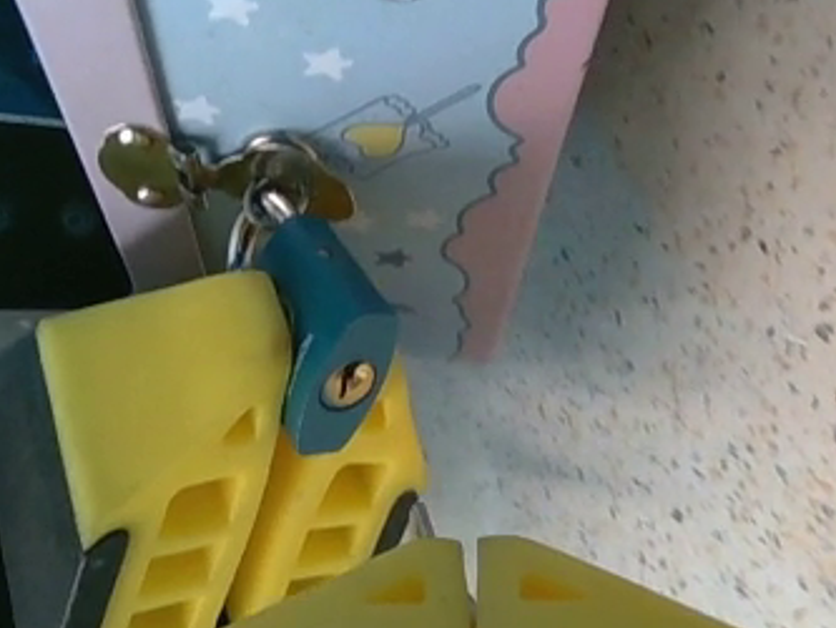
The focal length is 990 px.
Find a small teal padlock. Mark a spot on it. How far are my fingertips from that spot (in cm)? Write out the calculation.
Where the fingertips would meet: pixel (475, 589), depth ≈ 9.3 cm
Small teal padlock: pixel (342, 320), depth ≈ 12.6 cm
Ahead = object depth − fingertip depth = 12.6 − 9.3 = 3.3 cm
Right of the fingertips ≈ -1.6 cm
Down from the fingertips ≈ -2.2 cm
Distance = √(ahead² + right² + down²) = √(3.3² + (-1.6)² + (-2.2)²) = 4.3 cm
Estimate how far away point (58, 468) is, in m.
0.135
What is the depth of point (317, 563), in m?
0.156
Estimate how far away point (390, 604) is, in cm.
7.8
